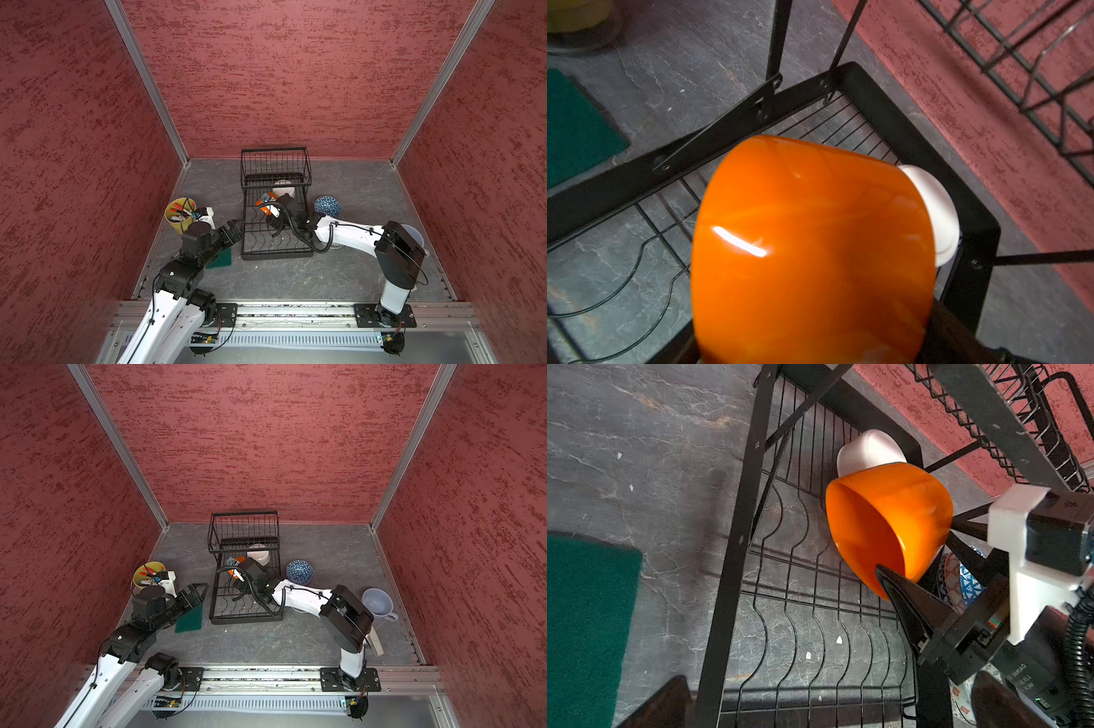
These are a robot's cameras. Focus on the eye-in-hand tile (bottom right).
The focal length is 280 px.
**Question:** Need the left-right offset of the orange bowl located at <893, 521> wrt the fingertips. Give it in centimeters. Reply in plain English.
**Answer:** For the fingers to line up with the orange bowl located at <893, 521>, the hand should shift 4.9 cm to the right.

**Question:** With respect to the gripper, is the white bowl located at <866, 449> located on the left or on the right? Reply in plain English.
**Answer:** Aligning the TCP with the white bowl located at <866, 449> requires a shift to the right.

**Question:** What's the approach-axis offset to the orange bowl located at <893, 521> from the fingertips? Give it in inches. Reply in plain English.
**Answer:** The remaining forward travel before the fingers are even with the orange bowl located at <893, 521> is 5.1 in.

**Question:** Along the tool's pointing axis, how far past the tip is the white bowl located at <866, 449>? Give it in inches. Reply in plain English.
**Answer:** The white bowl located at <866, 449> lies ahead of the gripper tips, along the gripper axis, by 12.2 in.

